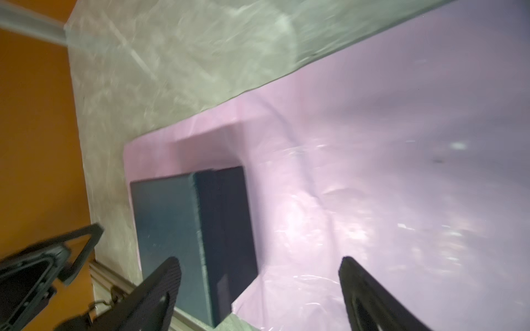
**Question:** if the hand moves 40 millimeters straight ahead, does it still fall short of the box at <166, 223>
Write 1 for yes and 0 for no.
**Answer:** 1

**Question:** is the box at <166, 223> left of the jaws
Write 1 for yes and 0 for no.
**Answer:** 1

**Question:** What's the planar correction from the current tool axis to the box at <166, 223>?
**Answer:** 94 millimeters to the left, 53 millimeters down

